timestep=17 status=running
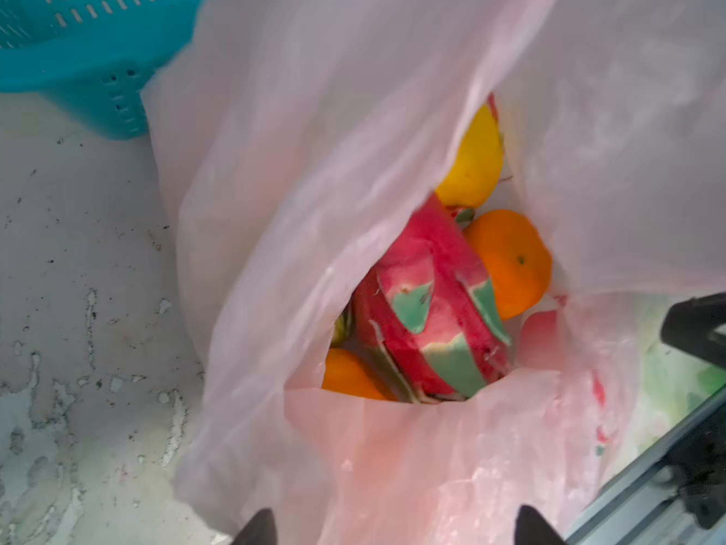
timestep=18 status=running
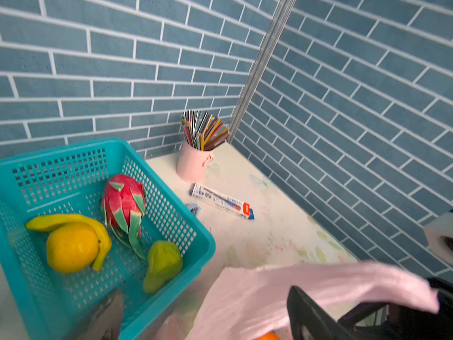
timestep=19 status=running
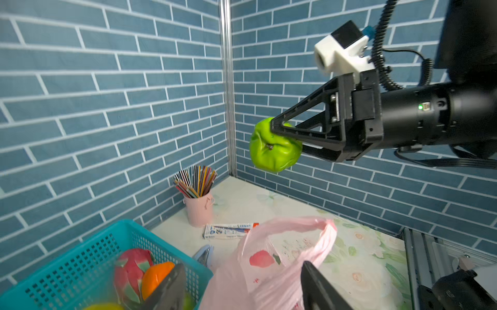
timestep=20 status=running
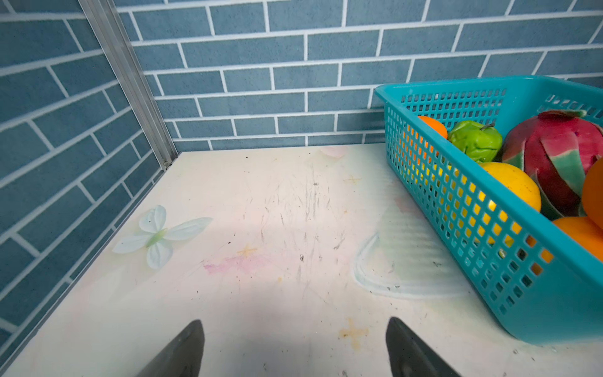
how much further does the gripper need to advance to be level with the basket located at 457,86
312mm
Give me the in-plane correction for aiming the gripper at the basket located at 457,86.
right 263mm, up 95mm
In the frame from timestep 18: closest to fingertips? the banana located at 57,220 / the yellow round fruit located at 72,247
the yellow round fruit
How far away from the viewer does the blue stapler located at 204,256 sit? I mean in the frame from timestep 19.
491mm
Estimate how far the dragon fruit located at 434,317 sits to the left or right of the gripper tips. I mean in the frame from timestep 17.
right 24mm
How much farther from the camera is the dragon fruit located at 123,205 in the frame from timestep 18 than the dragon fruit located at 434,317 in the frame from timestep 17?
182mm
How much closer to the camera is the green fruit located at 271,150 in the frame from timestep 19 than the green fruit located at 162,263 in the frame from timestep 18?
127mm
